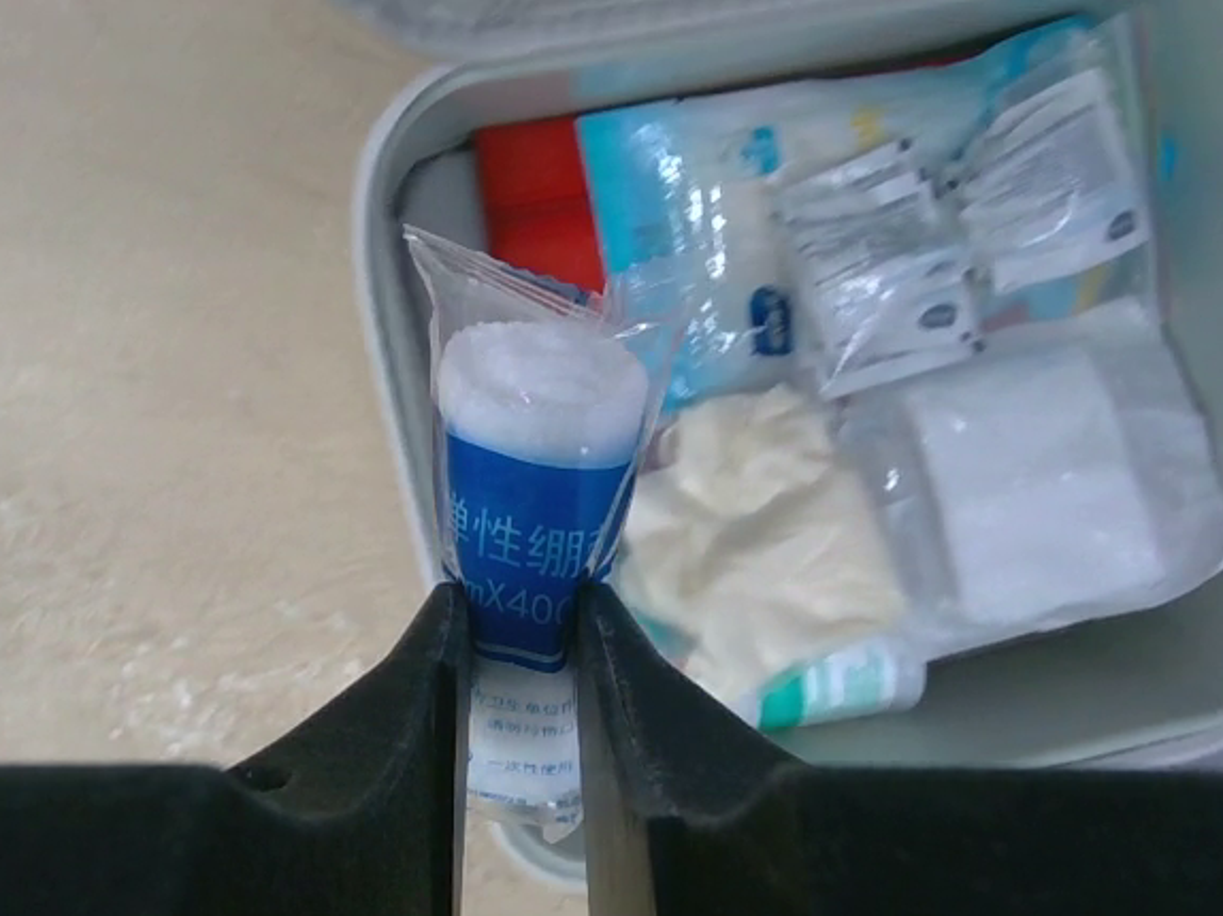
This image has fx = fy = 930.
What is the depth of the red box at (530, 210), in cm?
27.7
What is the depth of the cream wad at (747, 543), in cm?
28.3
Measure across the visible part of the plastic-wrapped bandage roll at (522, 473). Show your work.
Actual span ≈ 8.7 cm
Edge pixels: (482, 806), (546, 281)
Span in the image = sqrt((546 - 482)^2 + (806 - 281)^2) = 529 px
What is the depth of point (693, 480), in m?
0.286
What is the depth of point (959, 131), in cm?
26.3
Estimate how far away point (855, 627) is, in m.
0.280
